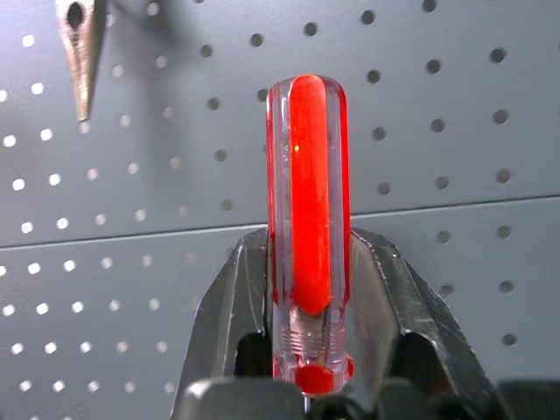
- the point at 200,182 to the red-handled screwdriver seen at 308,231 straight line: 9.1 centimetres.
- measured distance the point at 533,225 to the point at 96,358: 23.0 centimetres.
